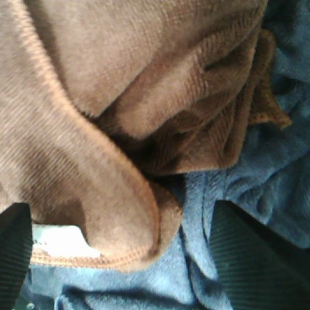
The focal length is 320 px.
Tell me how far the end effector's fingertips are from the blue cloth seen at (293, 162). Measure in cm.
Estimated at 9.2 cm.
